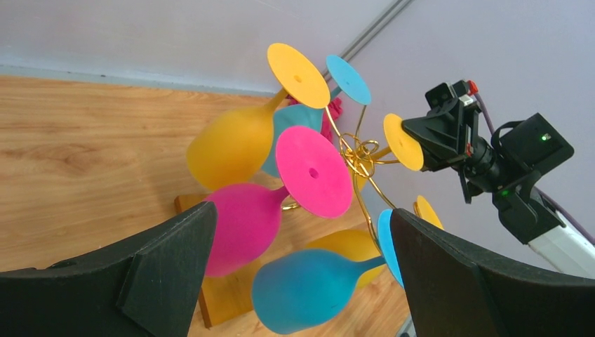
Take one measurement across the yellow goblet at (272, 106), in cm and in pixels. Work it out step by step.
Real size ≈ 18.1 cm
Edges: (207, 187), (310, 61)
Size in the image = √((310 - 207)² + (187 - 61)²) = 163 px
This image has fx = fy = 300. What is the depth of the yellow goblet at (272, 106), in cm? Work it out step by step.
Distance from the camera = focal length × real size / size in the image = 300 × 18.1 / 163 = 33.3 cm
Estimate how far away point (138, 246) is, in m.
0.088
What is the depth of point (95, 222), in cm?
41.6
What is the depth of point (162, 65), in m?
0.622
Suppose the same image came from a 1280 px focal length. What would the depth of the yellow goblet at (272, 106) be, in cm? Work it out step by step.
Distance from the camera = focal length × real size / size in the image = 1280 × 18.1 / 163 = 142.1 cm
